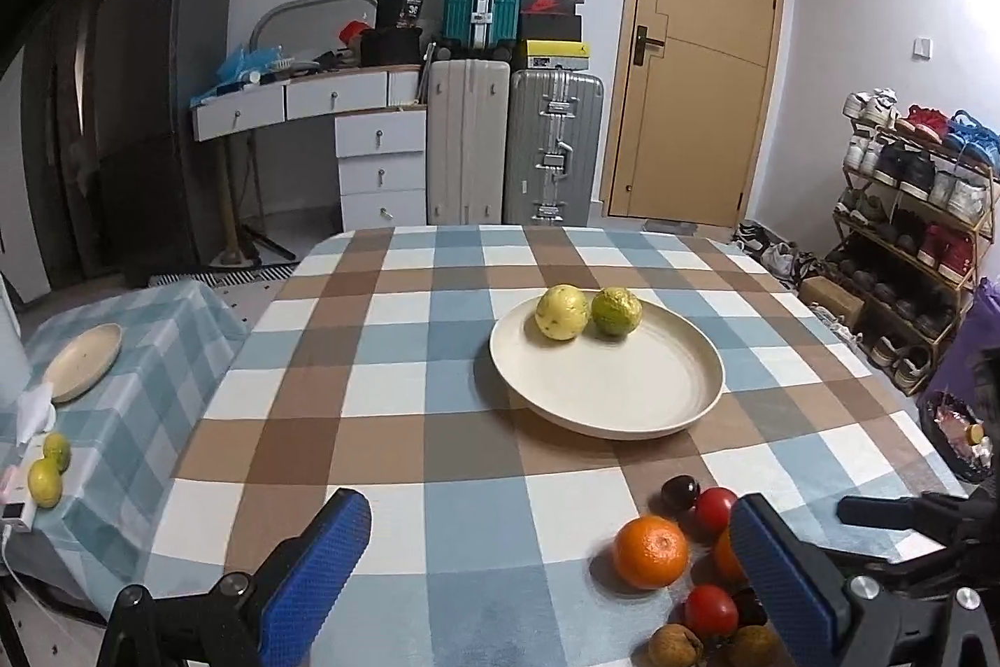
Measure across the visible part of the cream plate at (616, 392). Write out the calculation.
True size ≈ 22.3 cm
Edges: (489, 351), (724, 384)
Size in the image = √((724 - 489)² + (384 - 351)²) = 237 px
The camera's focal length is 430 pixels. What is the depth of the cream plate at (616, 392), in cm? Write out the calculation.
Distance = focal length · true size / size in the image = 430 · 22.3 / 237 = 40.5 cm
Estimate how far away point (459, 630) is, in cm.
21.5
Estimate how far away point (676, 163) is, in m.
2.415
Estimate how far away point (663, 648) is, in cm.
19.3
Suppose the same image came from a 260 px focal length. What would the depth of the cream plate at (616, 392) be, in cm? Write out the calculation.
Distance = focal length · true size / size in the image = 260 · 22.3 / 237 = 24.5 cm
